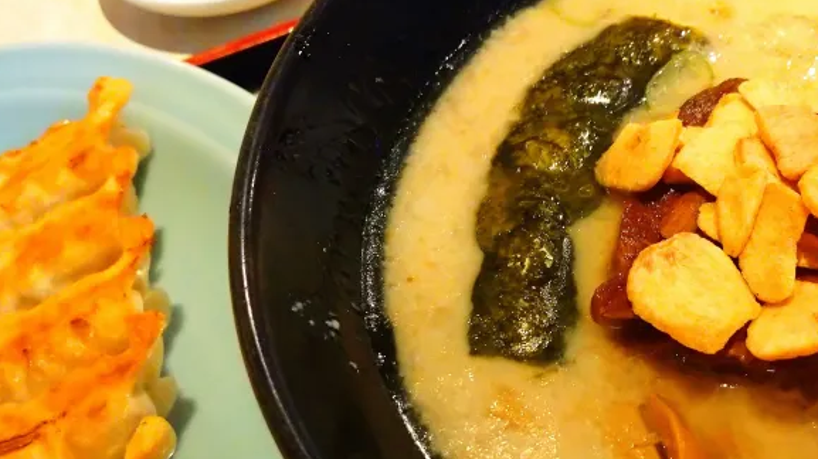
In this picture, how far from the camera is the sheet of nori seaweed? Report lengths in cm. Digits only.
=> 25.8
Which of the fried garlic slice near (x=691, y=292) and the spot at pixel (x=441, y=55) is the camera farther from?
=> spot at pixel (x=441, y=55)
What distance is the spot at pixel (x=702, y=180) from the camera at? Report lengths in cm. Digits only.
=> 23.9
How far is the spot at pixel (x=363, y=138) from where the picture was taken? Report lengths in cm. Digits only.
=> 26.0
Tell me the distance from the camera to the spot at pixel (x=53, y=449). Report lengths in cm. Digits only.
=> 25.7
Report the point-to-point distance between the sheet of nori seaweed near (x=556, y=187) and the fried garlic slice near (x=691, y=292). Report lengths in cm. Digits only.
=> 4.6
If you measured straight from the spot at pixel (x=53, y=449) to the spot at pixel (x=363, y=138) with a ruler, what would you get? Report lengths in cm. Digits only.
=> 8.8
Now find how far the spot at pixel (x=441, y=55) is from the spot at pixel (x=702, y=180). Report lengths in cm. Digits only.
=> 7.3
